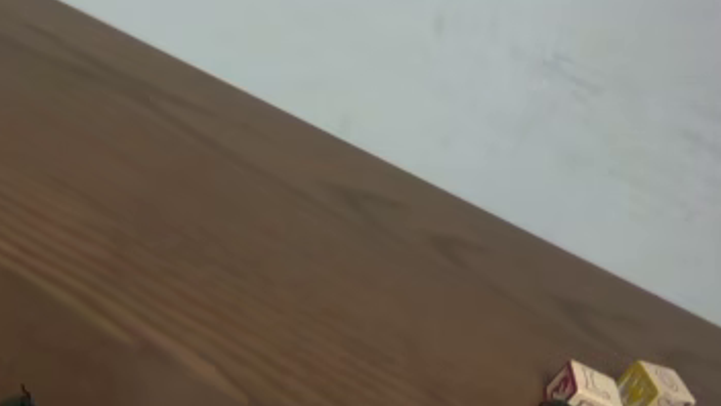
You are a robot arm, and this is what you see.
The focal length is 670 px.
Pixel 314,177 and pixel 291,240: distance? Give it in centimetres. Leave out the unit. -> 9.7
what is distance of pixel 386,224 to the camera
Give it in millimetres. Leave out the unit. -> 521
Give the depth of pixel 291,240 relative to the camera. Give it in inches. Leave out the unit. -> 17.6
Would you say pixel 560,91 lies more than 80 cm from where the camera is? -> No
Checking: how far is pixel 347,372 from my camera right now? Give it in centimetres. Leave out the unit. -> 36.5
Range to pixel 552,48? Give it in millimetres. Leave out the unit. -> 556
